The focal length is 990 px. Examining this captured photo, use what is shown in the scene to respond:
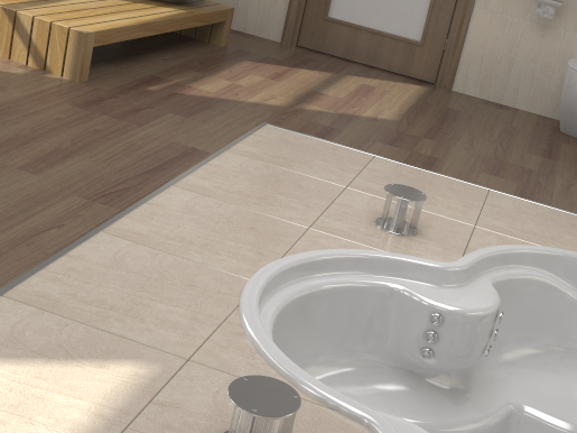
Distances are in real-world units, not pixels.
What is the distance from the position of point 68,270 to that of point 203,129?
1.47 metres

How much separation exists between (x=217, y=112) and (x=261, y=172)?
27.3 inches

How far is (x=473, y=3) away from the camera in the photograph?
551 cm

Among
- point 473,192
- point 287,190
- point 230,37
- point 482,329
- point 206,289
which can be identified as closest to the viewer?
point 206,289

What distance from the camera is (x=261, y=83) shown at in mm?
4915

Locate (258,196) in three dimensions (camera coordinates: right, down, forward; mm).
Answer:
(-103, -69, 3443)

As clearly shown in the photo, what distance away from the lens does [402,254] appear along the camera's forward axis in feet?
10.6

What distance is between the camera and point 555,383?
348 cm

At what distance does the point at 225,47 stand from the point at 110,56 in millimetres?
887

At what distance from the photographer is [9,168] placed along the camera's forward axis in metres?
3.22

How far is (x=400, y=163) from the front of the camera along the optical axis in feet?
13.6

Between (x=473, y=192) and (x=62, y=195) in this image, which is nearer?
(x=62, y=195)

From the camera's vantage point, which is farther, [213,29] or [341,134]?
[213,29]

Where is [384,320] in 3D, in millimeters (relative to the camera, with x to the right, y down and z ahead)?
(304, 325, 3151)

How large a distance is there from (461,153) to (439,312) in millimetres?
1591

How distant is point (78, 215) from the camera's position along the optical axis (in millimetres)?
2992

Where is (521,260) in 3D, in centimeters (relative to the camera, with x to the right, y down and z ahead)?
(82, 16, 346)

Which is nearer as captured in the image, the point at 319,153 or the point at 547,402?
the point at 547,402

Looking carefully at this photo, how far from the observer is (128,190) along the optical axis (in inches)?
128

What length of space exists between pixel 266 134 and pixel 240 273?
1.38 m

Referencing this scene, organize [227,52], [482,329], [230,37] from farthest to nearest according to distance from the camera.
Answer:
[230,37] > [227,52] > [482,329]

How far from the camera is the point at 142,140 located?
12.3 feet

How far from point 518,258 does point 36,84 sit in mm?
2068
